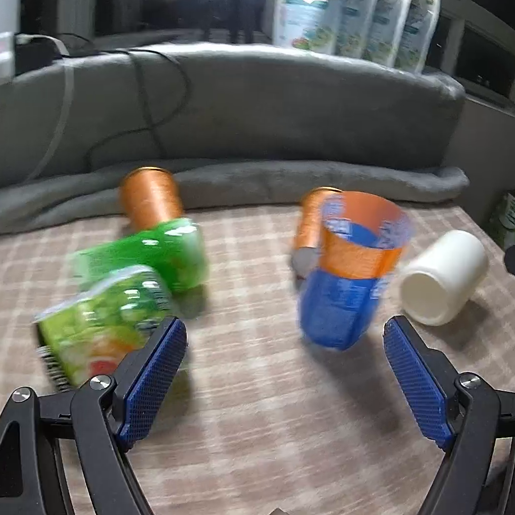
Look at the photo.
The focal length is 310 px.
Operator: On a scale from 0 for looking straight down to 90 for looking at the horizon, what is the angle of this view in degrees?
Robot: around 47 deg
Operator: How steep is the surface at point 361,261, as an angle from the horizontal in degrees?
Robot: around 88 deg
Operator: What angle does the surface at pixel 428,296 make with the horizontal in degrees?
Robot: around 88 deg
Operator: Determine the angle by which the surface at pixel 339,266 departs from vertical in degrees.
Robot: around 2 deg
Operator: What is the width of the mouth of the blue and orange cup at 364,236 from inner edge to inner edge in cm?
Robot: around 6 cm
